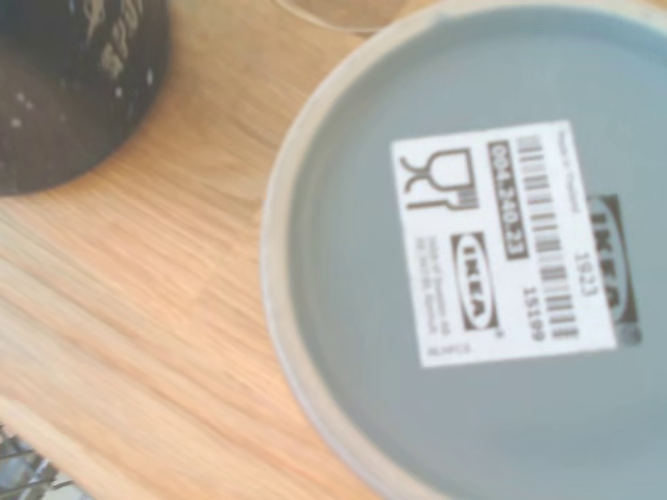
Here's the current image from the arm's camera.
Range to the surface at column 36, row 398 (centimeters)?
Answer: 17.4
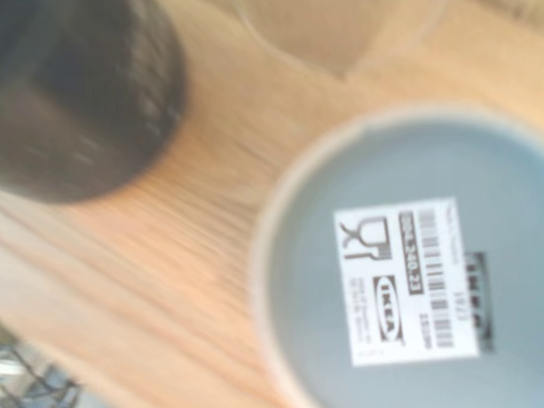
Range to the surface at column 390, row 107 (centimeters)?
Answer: 19.6
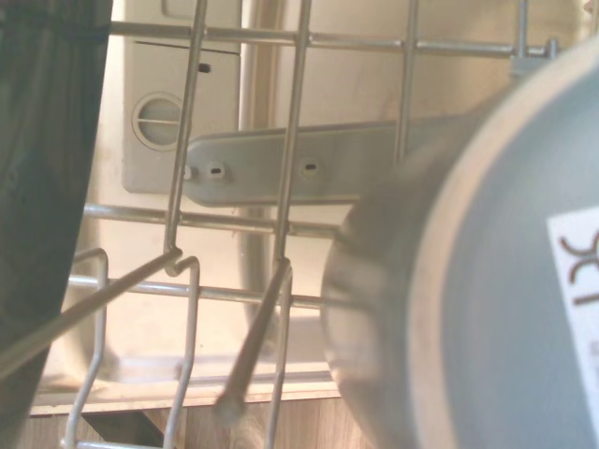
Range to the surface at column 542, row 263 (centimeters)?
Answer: 6.4
